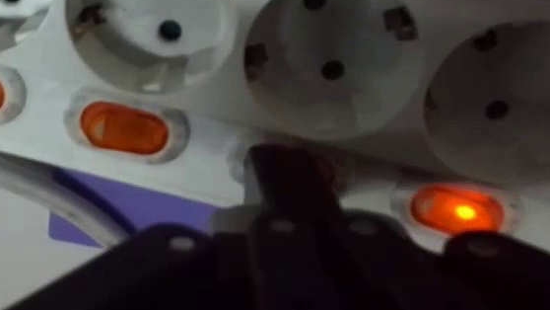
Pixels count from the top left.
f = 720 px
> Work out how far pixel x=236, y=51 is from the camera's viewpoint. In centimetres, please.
16.4 cm
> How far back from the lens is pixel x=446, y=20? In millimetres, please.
162 mm
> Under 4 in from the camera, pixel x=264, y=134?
no
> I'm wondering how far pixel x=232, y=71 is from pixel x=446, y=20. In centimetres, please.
4.7 cm
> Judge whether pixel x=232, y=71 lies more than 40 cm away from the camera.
no
